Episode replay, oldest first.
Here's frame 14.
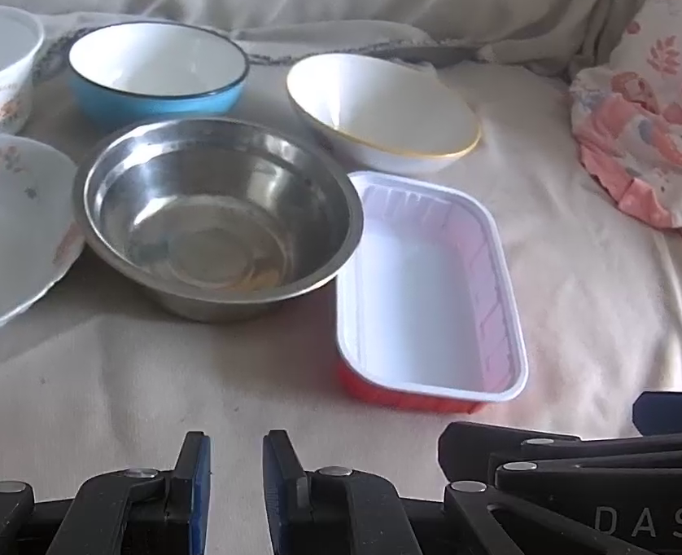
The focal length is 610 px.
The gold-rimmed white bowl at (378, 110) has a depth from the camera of 50.6 cm.
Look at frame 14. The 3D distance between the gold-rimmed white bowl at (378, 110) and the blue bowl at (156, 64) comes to 19.0 cm.
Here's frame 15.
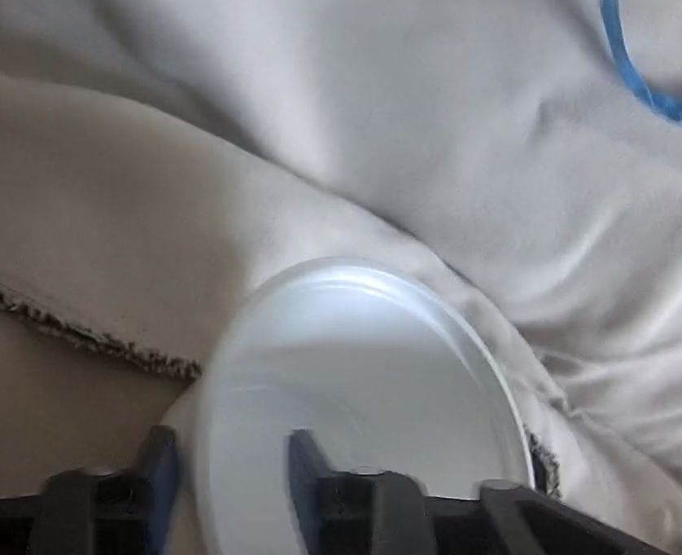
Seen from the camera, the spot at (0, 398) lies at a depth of 17.4 cm.
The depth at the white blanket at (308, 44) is 26.4 cm.
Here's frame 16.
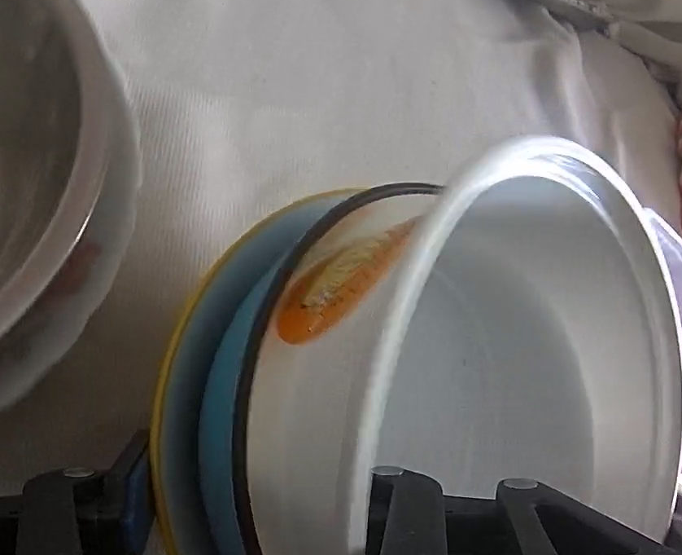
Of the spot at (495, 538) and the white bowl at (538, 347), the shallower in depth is the spot at (495, 538).
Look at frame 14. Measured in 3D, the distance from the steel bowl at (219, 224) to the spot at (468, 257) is 17.8 cm.
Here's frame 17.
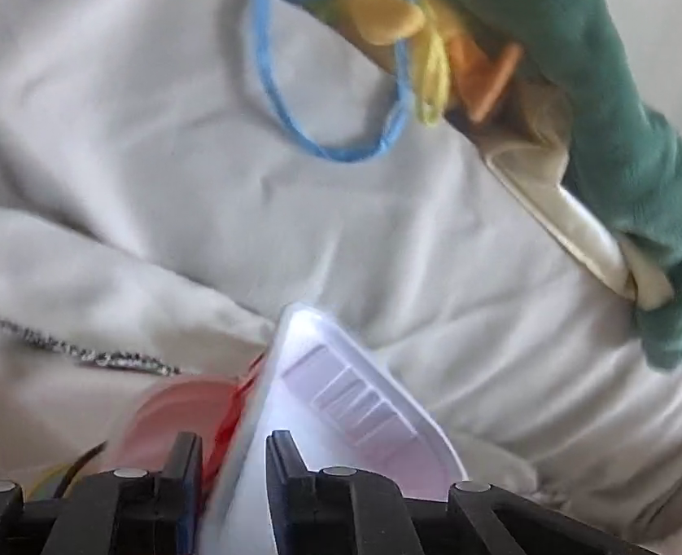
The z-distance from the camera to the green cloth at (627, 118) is 50.9 cm.
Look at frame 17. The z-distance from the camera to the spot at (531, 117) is 55.6 cm.
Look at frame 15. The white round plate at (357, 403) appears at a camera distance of 19.6 cm.
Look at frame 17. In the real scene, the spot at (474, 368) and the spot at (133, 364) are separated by 37.5 cm, point to point.
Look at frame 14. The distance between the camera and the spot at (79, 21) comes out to 55.8 cm.
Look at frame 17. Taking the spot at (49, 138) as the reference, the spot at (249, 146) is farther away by 6.8 cm.
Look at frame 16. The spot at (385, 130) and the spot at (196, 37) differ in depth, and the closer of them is the spot at (196, 37).
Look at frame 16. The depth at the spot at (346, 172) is 27.5 cm.
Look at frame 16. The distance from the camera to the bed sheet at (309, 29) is 30.0 cm.
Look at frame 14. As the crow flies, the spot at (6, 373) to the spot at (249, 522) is 15.2 cm.
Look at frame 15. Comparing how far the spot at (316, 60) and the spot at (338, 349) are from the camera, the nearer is the spot at (338, 349).
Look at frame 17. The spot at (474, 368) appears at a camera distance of 63.7 cm.
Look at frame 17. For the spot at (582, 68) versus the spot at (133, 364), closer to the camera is the spot at (133, 364).
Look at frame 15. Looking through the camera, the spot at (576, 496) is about 39.2 cm away.
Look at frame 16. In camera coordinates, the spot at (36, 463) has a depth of 16.3 cm.
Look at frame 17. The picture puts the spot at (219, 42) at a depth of 44.2 cm.
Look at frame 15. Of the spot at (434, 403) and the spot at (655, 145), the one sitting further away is the spot at (655, 145).
